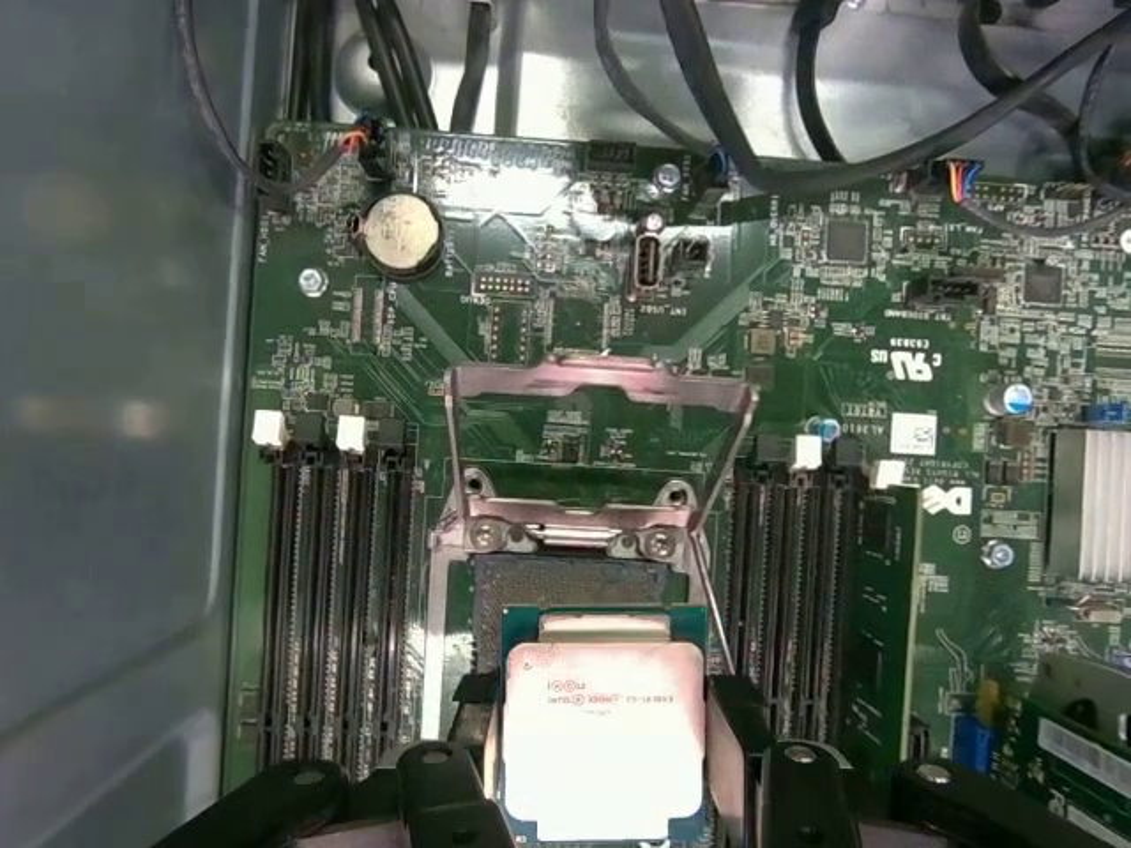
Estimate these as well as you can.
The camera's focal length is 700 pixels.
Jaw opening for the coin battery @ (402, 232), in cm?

2.2

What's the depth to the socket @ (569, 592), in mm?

187

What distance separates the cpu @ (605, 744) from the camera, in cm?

14.4

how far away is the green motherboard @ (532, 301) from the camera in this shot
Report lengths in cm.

19.3

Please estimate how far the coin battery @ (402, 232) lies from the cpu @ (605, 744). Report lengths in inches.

5.3

